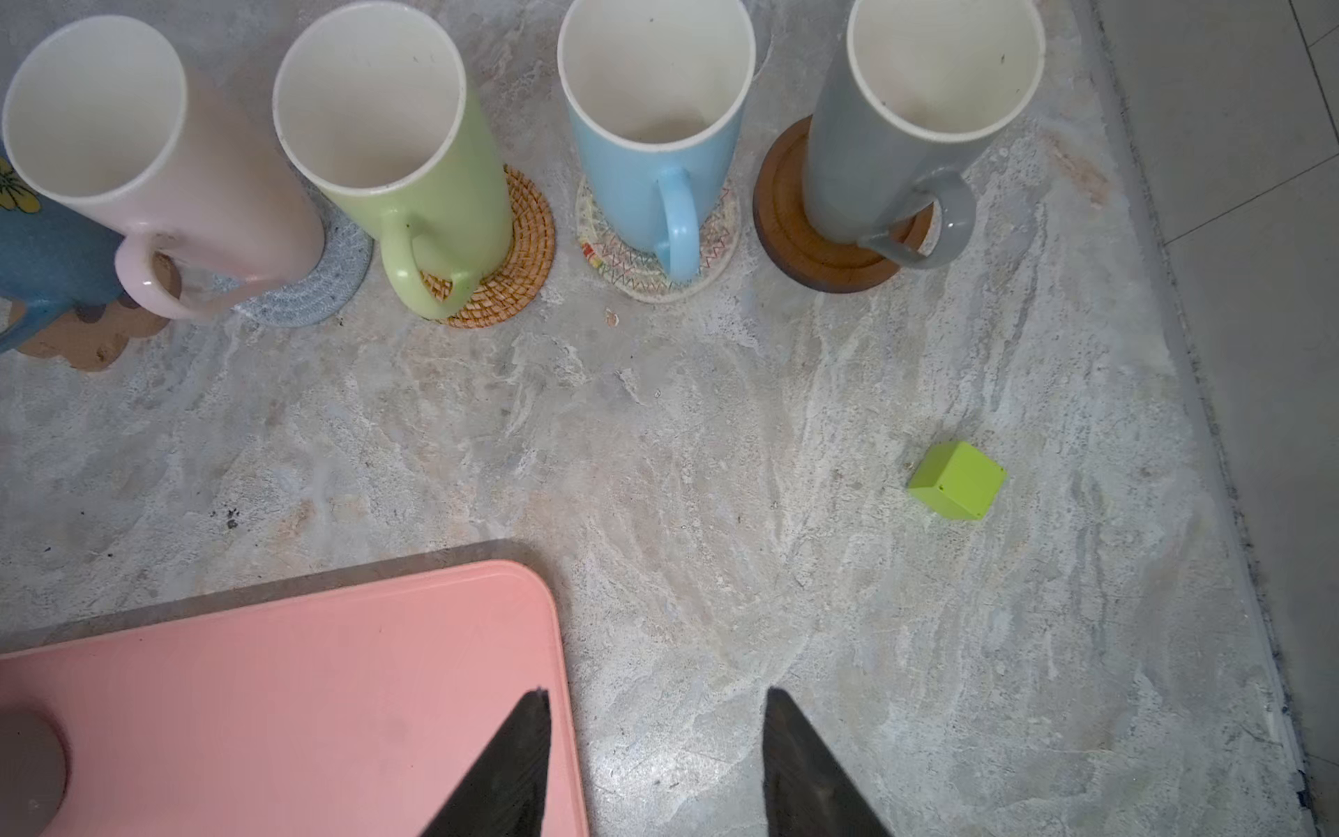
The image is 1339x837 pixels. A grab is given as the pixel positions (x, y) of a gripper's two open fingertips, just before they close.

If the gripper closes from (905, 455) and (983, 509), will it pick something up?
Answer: Yes

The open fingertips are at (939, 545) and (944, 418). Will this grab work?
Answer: Yes

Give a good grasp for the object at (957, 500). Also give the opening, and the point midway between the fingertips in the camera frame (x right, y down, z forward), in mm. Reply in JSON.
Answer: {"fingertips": [[891, 446], [1000, 518]], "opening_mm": 73, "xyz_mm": [175, 21, 277]}

